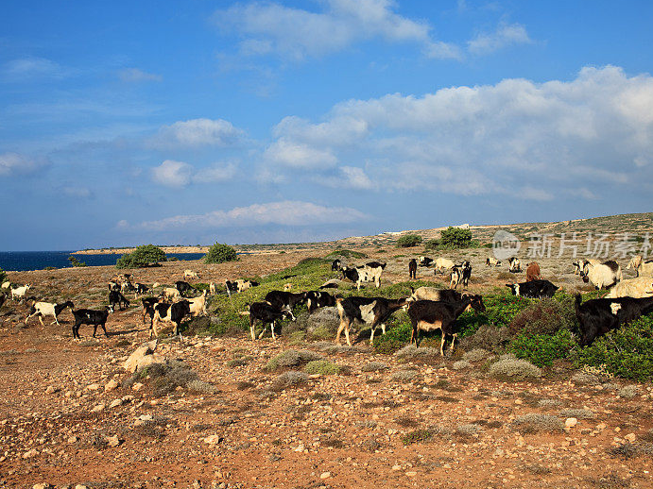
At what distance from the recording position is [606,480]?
582 centimetres

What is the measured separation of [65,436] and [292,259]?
47.2 metres

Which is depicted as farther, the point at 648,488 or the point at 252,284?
the point at 252,284

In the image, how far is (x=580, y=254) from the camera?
41.1 m

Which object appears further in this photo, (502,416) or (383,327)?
(383,327)

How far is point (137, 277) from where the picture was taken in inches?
1653

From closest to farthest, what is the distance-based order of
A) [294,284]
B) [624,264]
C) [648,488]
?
[648,488]
[294,284]
[624,264]

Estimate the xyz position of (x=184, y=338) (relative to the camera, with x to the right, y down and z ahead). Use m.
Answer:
(-5.52, 3.67, 16.98)

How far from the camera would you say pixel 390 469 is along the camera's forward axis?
6609 millimetres

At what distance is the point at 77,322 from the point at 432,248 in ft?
141

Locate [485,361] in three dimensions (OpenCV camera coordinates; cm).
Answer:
(417, 307, 1151)

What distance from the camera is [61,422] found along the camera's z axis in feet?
29.5

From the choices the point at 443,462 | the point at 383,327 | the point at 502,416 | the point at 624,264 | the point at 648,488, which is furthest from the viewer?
the point at 624,264

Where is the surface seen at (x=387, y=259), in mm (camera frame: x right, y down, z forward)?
(6267, 1521, 44721)

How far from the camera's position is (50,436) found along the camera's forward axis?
8.29 meters

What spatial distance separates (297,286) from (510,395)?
14683 millimetres

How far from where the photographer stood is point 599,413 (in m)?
7.98

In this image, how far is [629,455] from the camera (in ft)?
20.9

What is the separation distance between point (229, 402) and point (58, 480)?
3906 millimetres

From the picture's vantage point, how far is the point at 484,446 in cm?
708

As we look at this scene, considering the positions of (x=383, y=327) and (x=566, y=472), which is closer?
(x=566, y=472)

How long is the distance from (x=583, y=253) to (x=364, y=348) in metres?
36.9

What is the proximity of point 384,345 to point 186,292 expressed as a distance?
16.8 meters
